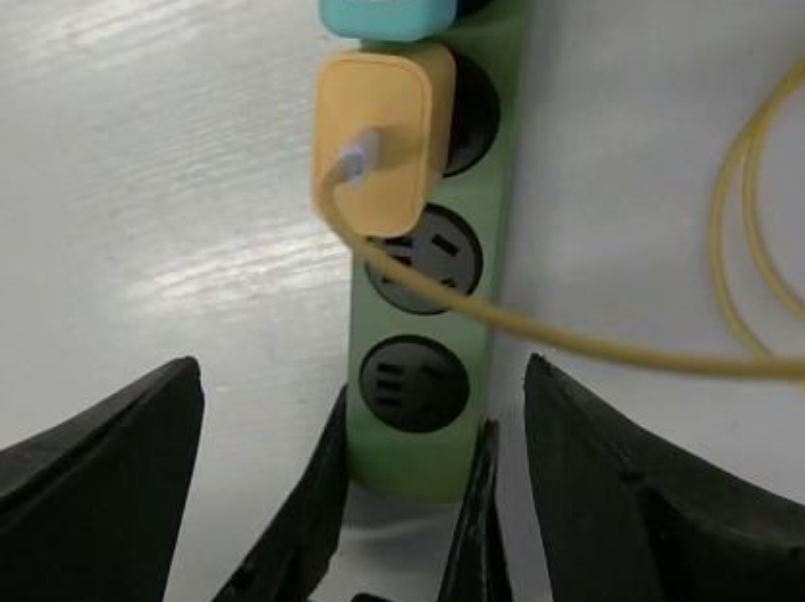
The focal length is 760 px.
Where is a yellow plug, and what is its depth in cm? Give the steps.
Location: (398, 93)
Edge pixels: (377, 236), (388, 53)
Span in pixels = √((388 − 377)² + (236 − 53)²) = 183 px
Real span ≈ 4.4 cm
Distance = focal length × real span / span in pixels = 760 × 4.4 / 183 = 18.3 cm
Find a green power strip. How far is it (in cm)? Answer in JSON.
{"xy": [412, 465], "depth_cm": 26.7}
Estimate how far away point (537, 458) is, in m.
0.131
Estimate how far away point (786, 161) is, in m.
0.234
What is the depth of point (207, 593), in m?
0.355
